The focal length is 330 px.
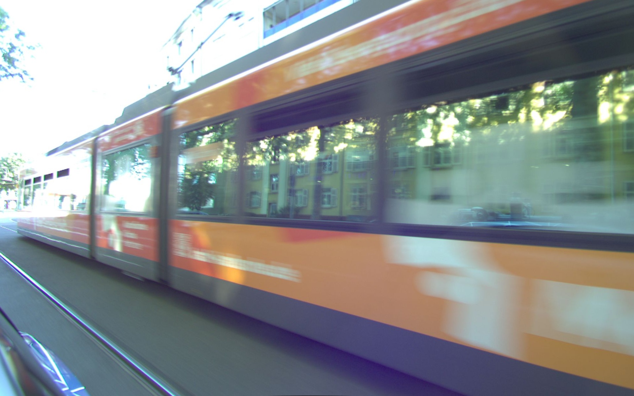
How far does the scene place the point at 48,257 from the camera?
8633mm

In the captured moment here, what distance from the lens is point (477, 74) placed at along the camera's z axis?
2.07 metres

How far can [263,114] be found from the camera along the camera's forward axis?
340 cm

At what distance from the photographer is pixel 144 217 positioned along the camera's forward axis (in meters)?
5.35

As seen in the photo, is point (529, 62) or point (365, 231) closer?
point (529, 62)

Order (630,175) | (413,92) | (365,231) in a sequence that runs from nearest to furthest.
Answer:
1. (630,175)
2. (413,92)
3. (365,231)

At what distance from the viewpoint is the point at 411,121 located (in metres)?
2.35

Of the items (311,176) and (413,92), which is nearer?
(413,92)

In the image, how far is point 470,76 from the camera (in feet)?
6.86

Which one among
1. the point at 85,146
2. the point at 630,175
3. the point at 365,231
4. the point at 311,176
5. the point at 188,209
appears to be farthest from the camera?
the point at 85,146

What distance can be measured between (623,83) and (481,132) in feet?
2.21

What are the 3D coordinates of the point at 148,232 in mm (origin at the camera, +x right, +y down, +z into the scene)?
(-2597, 551, 5227)

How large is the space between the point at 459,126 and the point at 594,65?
0.74 m

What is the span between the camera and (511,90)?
194 cm

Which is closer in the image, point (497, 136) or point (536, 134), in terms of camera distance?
point (536, 134)

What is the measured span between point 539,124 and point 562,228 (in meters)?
0.58

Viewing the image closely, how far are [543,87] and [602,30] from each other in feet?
1.36

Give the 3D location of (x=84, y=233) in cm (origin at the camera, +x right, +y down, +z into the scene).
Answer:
(-524, 83, 758)

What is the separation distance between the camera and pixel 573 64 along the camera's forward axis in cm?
173

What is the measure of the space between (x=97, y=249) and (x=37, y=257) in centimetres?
317

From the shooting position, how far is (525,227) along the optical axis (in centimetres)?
183

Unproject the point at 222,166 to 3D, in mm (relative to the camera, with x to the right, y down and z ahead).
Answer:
(-1066, -351, 3897)

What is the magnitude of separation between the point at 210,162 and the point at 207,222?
755mm
